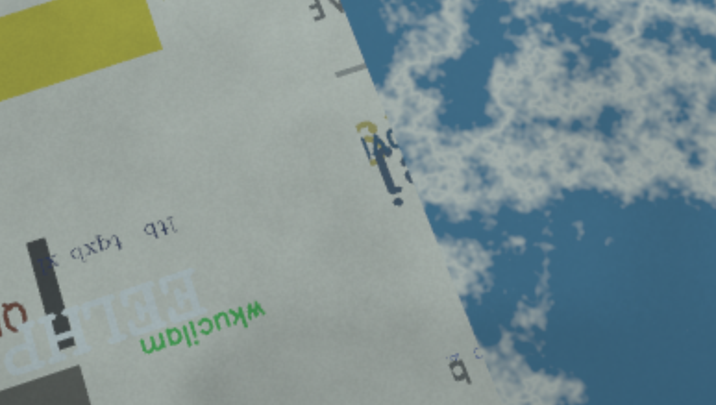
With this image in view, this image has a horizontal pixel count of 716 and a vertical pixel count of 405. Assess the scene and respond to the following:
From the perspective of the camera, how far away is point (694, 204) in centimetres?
23.5

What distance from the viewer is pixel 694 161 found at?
23.7 centimetres

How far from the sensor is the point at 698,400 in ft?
0.73

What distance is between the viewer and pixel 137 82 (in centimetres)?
22.8

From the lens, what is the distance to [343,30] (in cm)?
23.6

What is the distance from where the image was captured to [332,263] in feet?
0.73

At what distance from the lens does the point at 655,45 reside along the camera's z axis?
0.797ft

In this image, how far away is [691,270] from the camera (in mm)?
231

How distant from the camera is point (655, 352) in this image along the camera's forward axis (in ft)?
0.74
